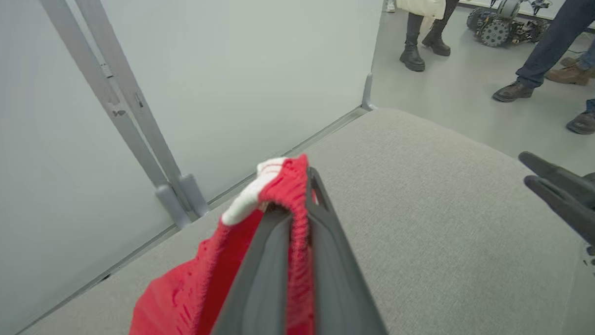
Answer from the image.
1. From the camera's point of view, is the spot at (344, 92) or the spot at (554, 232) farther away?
spot at (344, 92)
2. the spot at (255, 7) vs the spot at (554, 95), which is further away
spot at (554, 95)
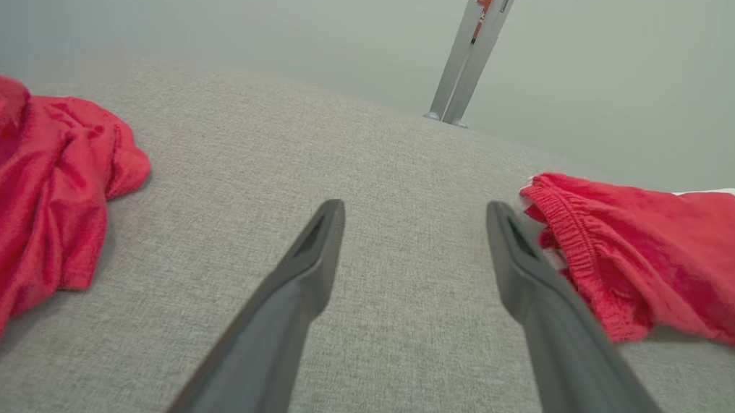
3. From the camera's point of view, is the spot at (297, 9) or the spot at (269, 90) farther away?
spot at (297, 9)
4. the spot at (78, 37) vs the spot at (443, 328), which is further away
spot at (78, 37)
